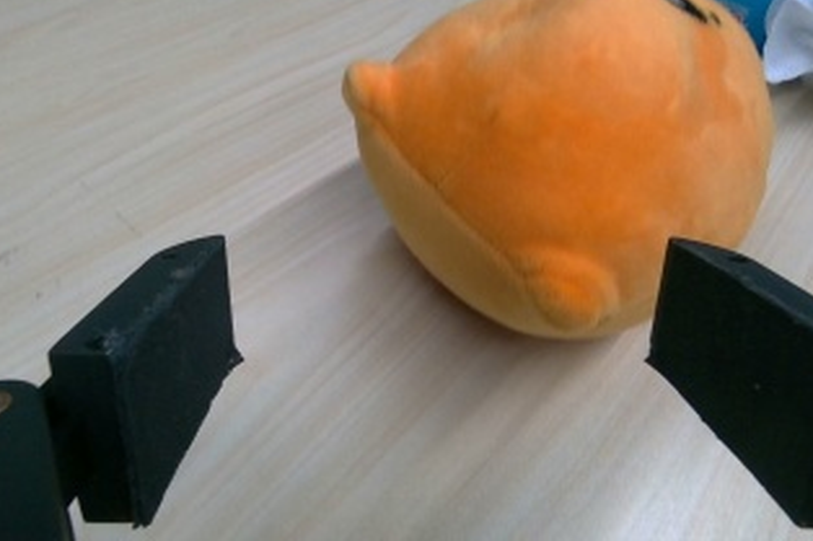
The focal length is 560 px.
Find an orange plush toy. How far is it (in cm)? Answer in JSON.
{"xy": [568, 141], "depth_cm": 14.6}
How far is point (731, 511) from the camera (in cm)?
17.4
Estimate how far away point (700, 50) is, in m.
0.16
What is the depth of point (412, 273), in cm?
22.5
